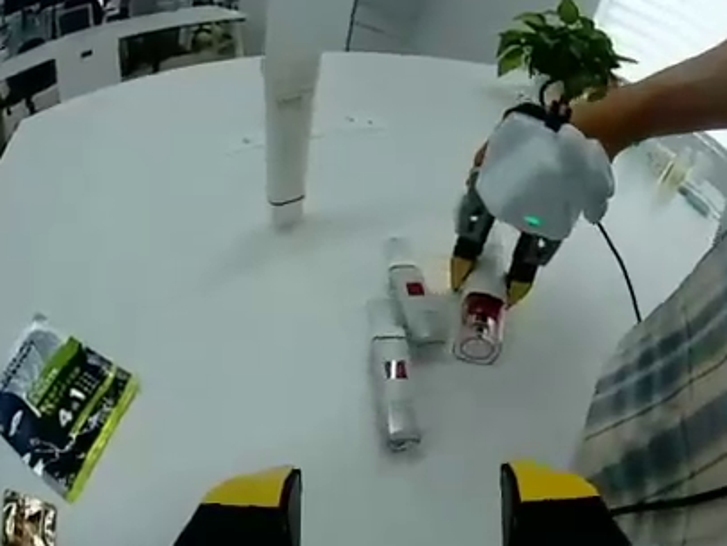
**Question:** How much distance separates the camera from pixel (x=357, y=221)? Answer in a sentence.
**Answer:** Its depth is about 0.426 metres.

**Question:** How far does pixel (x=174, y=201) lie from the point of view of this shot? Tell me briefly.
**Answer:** Around 0.414 metres.

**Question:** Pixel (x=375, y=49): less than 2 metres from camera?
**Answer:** Nope

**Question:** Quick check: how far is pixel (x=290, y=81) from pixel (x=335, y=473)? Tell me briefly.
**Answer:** Somewhere around 0.310 metres.

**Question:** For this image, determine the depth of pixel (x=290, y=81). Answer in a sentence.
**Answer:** The depth is 0.295 metres.

